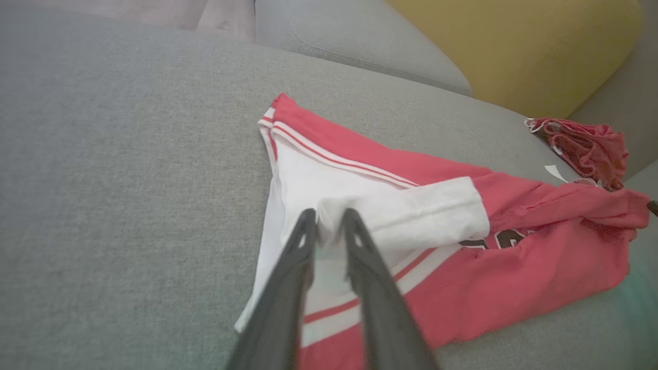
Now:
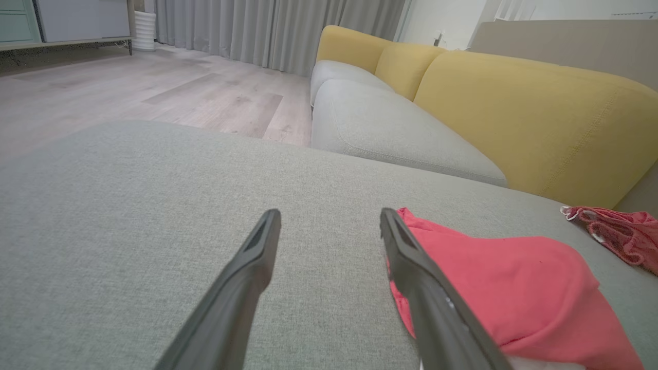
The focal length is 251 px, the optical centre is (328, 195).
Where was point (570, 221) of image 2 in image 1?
[534, 133]
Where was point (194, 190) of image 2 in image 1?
[84, 104]
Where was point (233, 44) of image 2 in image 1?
out of view
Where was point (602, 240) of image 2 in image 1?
[561, 153]
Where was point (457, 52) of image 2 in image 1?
out of view
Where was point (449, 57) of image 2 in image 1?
out of view
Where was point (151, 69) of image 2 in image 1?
out of view
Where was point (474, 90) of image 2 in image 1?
out of view
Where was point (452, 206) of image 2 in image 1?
[428, 118]
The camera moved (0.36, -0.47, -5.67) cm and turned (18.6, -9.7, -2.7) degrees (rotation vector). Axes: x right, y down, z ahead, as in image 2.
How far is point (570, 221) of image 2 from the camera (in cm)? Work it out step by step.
In image 1: (534, 133)
Lens distortion: too large to triangulate
Depth ≈ 45.2 cm
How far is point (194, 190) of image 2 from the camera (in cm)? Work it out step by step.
In image 1: (84, 104)
Lens distortion: too large to triangulate
Depth ≈ 27.1 cm
